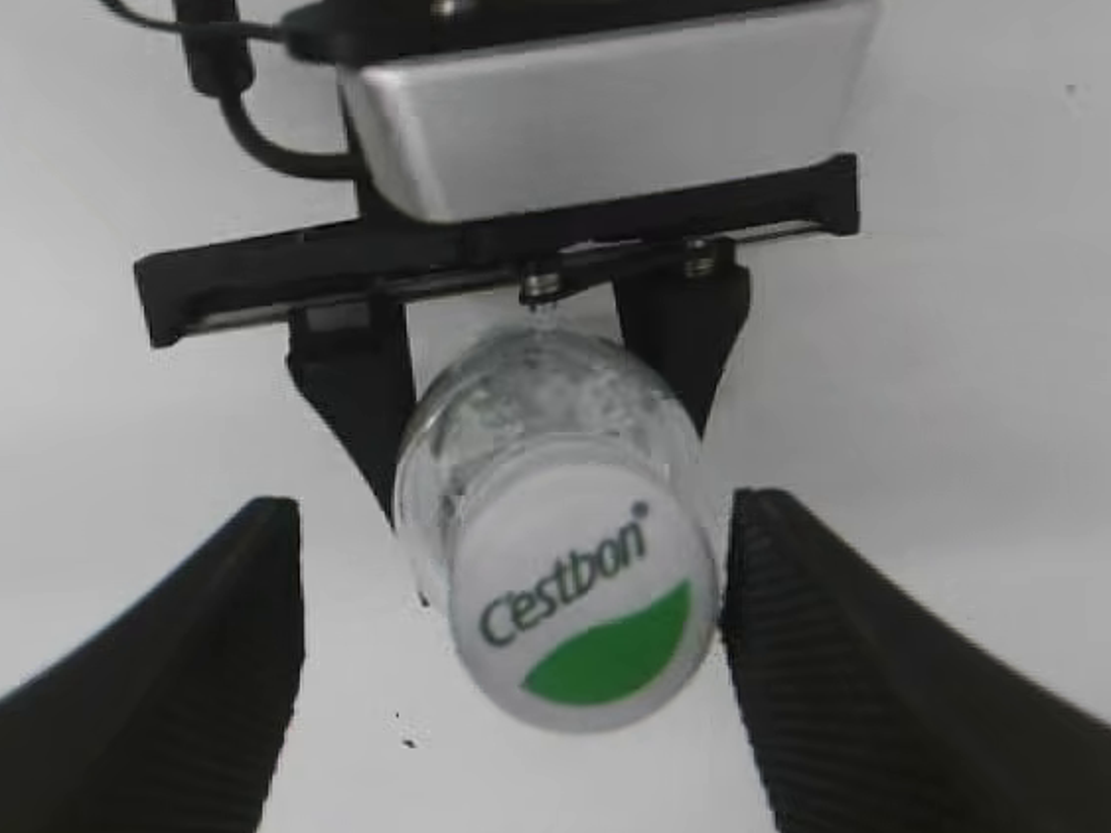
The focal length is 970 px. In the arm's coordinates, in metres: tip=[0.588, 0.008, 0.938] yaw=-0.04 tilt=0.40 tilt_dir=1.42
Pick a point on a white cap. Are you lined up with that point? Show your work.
White cap: at (585, 608)
Spot straight below the gripper: (521, 568)
Offset right in the picture ≈ 0.007 m
Offset up in the picture ≈ -0.002 m
Picture right, in the arm's axes = (cos(yaw), sin(yaw)) = (cos(-0.04), sin(-0.04)) = (0.999, -0.040)
Picture up, in the arm's axes = (-sin(yaw), cos(yaw)) = (0.040, 0.999)
Move = offset right · picture right + offset up · picture up = 0.007 · (0.999, -0.040) + (-0.002) · (0.040, 0.999) = (0.007, -0.002) m
Target = tip + move = (0.588, 0.008) + (0.007, -0.002) = (0.595, 0.006) m
Distance to move = √(0.007² + (-0.002)²) = 0.007 m
Lined up (within 0.02 m)? 0.007 < 0.02, so yes
